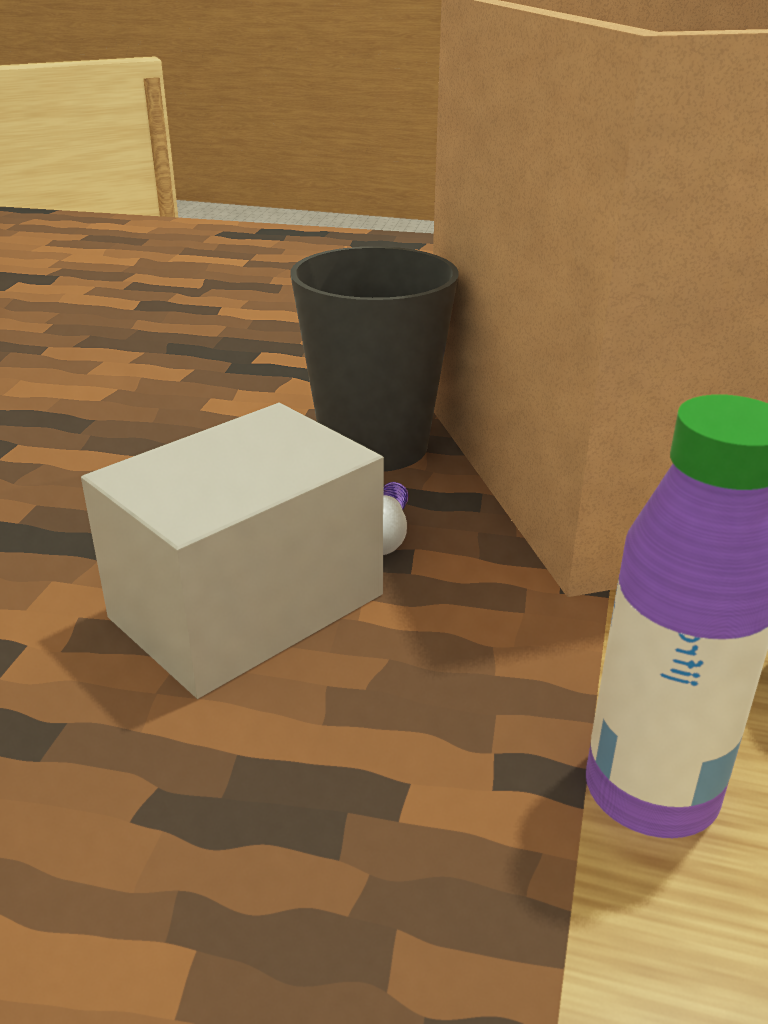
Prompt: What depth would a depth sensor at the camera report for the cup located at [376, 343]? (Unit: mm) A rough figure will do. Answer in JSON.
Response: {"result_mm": 454}

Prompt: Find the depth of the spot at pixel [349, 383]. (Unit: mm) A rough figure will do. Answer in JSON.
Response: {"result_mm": 471}

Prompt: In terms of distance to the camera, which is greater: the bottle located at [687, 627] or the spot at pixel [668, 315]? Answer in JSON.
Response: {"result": "spot at pixel [668, 315]"}

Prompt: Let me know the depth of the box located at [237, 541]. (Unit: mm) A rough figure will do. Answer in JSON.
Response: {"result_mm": 337}

